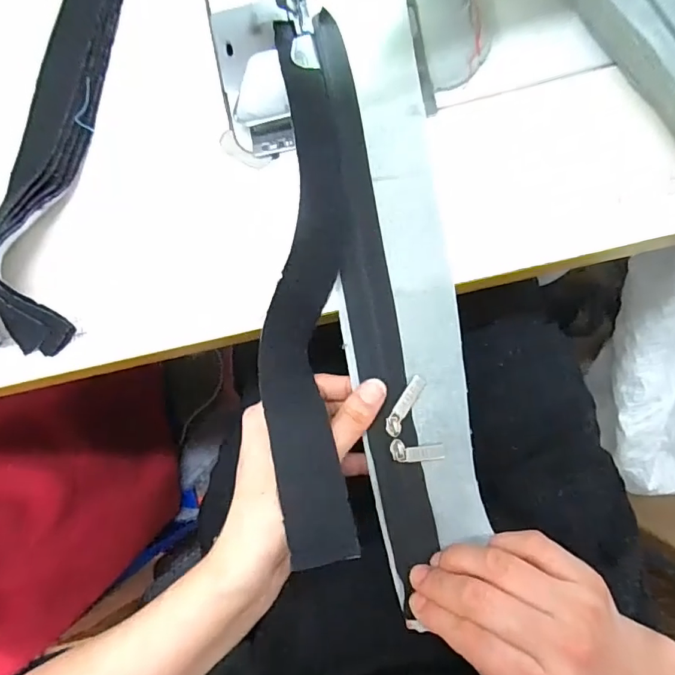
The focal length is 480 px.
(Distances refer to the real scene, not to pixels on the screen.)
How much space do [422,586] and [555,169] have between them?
10.95 inches

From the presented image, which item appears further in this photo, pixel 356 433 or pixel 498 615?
pixel 356 433

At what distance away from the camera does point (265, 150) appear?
0.336m

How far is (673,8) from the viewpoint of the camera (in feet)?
0.904

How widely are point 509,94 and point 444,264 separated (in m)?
0.128

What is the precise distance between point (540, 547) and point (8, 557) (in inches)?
22.72

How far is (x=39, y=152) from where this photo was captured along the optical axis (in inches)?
13.77

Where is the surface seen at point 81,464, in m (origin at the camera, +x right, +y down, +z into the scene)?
(-0.368, 0.182, 0.689)

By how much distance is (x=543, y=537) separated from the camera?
0.256 meters

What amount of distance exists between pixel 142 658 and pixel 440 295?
264mm

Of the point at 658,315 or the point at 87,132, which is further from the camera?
the point at 658,315

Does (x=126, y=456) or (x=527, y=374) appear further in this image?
(x=126, y=456)

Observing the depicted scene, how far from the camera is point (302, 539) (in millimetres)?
253

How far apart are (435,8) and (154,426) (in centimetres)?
79.2

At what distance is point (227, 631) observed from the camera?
0.260 m

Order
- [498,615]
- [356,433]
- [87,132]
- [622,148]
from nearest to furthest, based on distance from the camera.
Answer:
[498,615], [356,433], [622,148], [87,132]

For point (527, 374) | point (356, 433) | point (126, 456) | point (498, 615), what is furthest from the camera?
point (126, 456)

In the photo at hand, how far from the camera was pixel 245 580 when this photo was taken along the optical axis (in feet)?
0.808

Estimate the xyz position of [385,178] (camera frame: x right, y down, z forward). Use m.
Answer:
(0.032, -0.108, 0.324)

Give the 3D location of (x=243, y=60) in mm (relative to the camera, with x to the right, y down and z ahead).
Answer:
(-69, -203, 353)

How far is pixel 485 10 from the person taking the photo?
1.067 feet

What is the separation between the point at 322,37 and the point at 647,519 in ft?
2.893

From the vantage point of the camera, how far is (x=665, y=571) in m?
0.602
